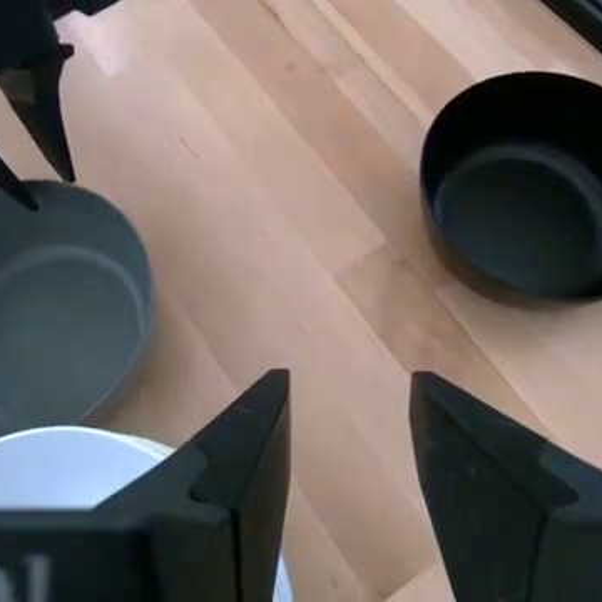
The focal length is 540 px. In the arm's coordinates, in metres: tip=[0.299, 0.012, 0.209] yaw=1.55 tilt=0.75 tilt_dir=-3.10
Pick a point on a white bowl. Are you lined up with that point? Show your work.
White bowl: at (52, 467)
Where the gripper would land, going straight down: (351, 478)
Error right in the image ~ -0.120 m
Error up in the image ~ -0.004 m
Image right, in the arm's axes = (cos(yaw), sin(yaw)) = (cos(1.55), sin(1.55)) = (0.021, 1.000)
Image up, in the arm's axes = (-sin(yaw), cos(yaw)) = (-1.000, 0.021)
Move = error right * image right + error up * image up = -0.120 * (0.021, 1.000) + (-0.004) * (-1.000, 0.021) = (0.001, -0.120) m
Target = tip + move = (0.299, 0.012) + (0.001, -0.120) = (0.300, -0.108) m
Distance to move = sqrt(0.001**2 + (-0.120)**2) = 0.120 m
Lined up (within 0.02 m)? 0.120 >= 0.02, so no
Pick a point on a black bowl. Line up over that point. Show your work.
Black bowl: at (554, 181)
Where the gripper would land, going straight down: (351, 478)
Error right in the image ~ 0.151 m
Error up in the image ~ 0.201 m
Image right, in the arm's axes = (cos(yaw), sin(yaw)) = (cos(1.55), sin(1.55)) = (0.021, 1.000)
Image up, in the arm's axes = (-sin(yaw), cos(yaw)) = (-1.000, 0.021)
Move = error right * image right + error up * image up = 0.151 * (0.021, 1.000) + 0.201 * (-1.000, 0.021) = (-0.198, 0.155) m
Target = tip + move = (0.299, 0.012) + (-0.198, 0.155) = (0.101, 0.167) m
Distance to move = sqrt((-0.198)**2 + 0.155**2) = 0.251 m
Lined up before moving (within 0.02 m)? 0.251 >= 0.02, so no
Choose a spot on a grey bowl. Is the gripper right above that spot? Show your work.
Grey bowl: at (7, 306)
Where the gripper would land, going straight down: (351, 478)
Error right in the image ~ -0.224 m
Error up in the image ~ 0.106 m
Image right, in the arm's axes = (cos(yaw), sin(yaw)) = (cos(1.55), sin(1.55)) = (0.021, 1.000)
Image up, in the arm's axes = (-sin(yaw), cos(yaw)) = (-1.000, 0.021)
Move = error right * image right + error up * image up = -0.224 * (0.021, 1.000) + 0.106 * (-1.000, 0.021) = (-0.111, -0.222) m
Target = tip + move = (0.299, 0.012) + (-0.111, -0.222) = (0.188, -0.210) m
Distance to move = sqrt((-0.111)**2 + (-0.222)**2) = 0.248 m
Lined up (within 0.02 m)? 0.248 >= 0.02, so no
